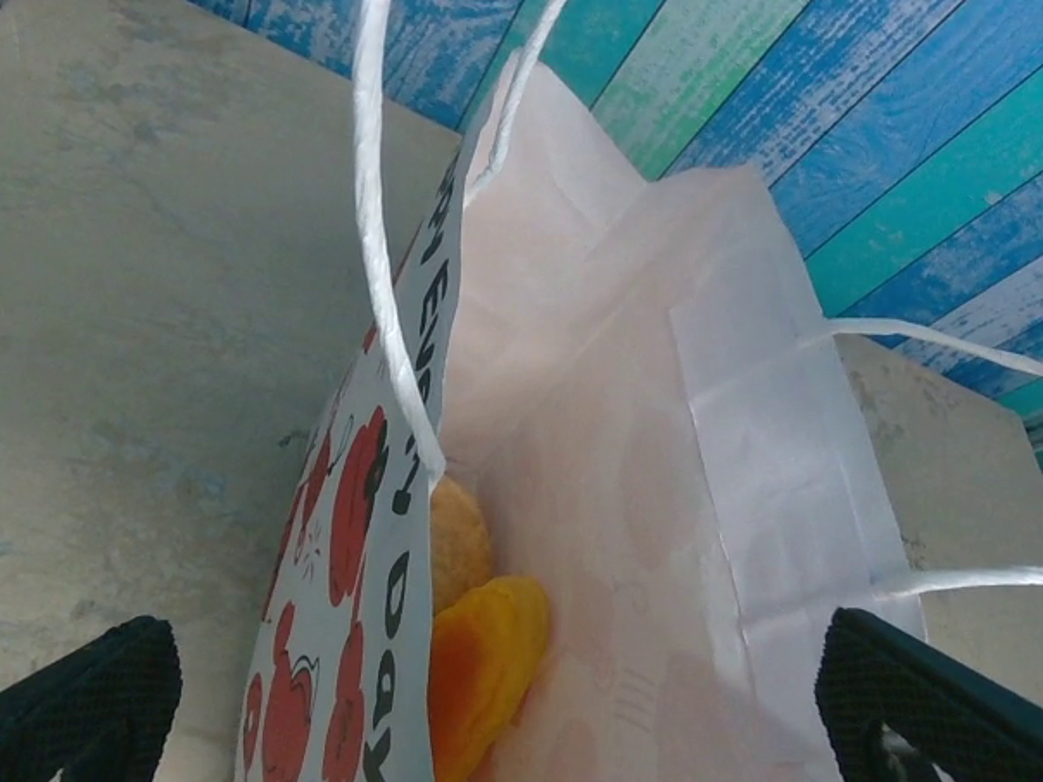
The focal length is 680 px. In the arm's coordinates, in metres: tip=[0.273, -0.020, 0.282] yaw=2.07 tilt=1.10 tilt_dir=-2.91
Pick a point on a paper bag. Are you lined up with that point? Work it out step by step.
Paper bag: at (653, 430)
Where the gripper would land if lowered straight down: (229, 778)
Error right in the image ≈ 0.104 m
Error up in the image ≈ 0.104 m
Image right, in the arm's axes = (cos(yaw), sin(yaw)) = (cos(2.07), sin(2.07)) = (-0.479, 0.878)
Image up, in the arm's axes = (-sin(yaw), cos(yaw)) = (-0.878, -0.479)
Move = error right × image right + error up × image up = 0.104 × (-0.479, 0.878) + 0.104 × (-0.878, -0.479) = (-0.141, 0.041) m
Goal = tip + move = (0.273, -0.020) + (-0.141, 0.041) = (0.132, 0.021) m
Distance to move = √((-0.141)² + 0.041²) = 0.147 m
Lined up (within 0.02 m)? 0.147 ≥ 0.02, so no
